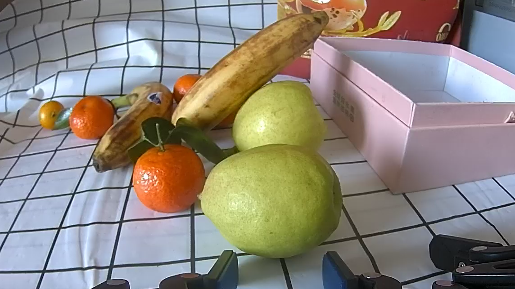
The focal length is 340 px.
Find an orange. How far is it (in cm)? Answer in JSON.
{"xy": [168, 179], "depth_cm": 18.9}
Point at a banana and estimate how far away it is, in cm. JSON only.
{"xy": [266, 53], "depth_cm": 21.3}
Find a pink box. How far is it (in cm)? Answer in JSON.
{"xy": [433, 116], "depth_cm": 19.3}
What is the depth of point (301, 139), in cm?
21.5
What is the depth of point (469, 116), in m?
0.199
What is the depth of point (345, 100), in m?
0.279
